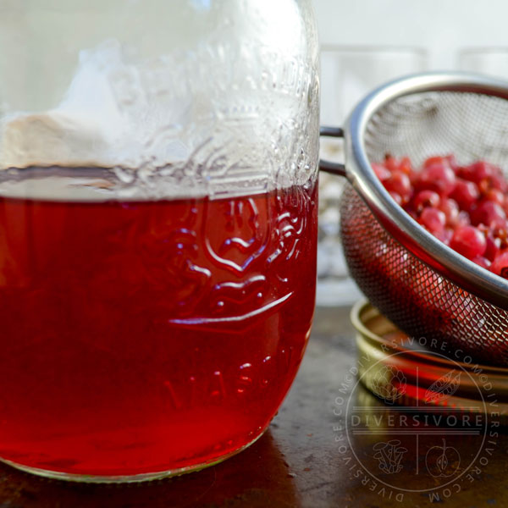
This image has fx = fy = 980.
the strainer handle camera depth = 40.0cm.
